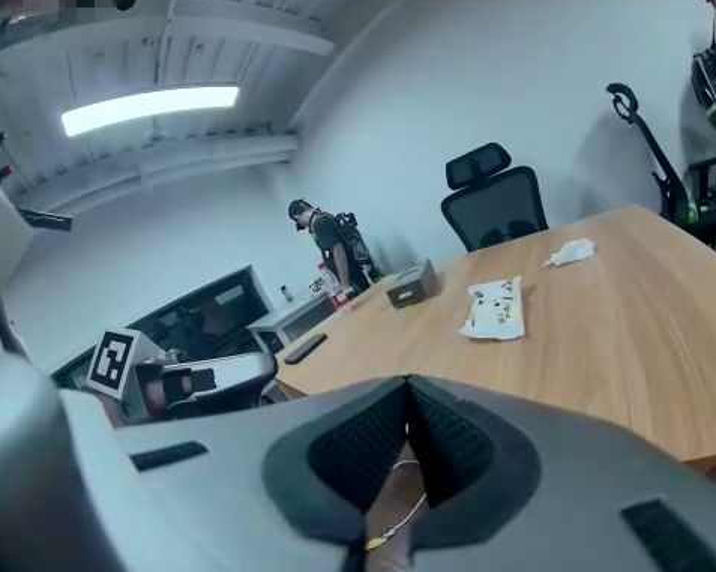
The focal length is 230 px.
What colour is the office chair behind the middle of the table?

Black

Which is nearer to the camera, would you say: the spot at (212, 192) or the spot at (311, 308)?

the spot at (311, 308)

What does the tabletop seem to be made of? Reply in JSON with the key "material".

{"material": "wood"}

does the spot at (257, 234) sit further than 540cm away from the lens
Return a boolean.

false

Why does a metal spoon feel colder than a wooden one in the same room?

Metal conducts heat away from your hand faster than wood does.

Which is nearer to us in this shot, the pack seen at (496, 308) or the spot at (461, 212)?

the pack seen at (496, 308)

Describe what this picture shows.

A tilted wide-angle view past a gripper shows a table with a few items on it, a black office chair behind it, and a person in a cap standing near the far end of the room.

